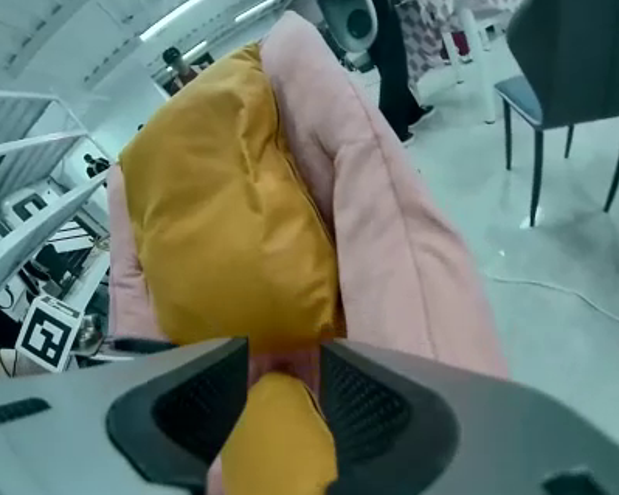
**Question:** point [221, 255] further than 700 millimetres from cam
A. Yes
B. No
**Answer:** B.

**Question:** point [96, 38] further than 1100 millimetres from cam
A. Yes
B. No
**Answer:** A.

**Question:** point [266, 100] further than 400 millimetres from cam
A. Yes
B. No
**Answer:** B.

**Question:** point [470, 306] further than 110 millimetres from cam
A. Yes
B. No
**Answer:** A.

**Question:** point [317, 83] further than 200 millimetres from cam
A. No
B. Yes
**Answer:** B.

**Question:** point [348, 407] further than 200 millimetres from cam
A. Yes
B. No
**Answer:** B.

